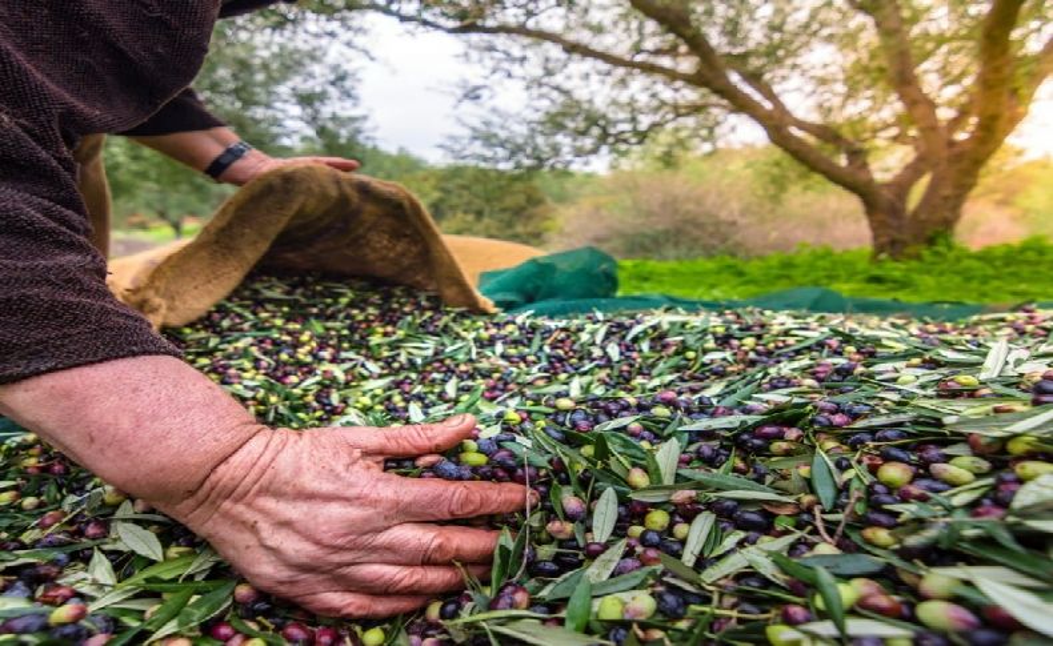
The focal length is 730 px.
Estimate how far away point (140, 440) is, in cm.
58.3
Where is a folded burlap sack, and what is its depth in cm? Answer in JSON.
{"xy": [308, 241], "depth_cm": 135.2}
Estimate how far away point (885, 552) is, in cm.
55.1
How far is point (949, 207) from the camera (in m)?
1.960
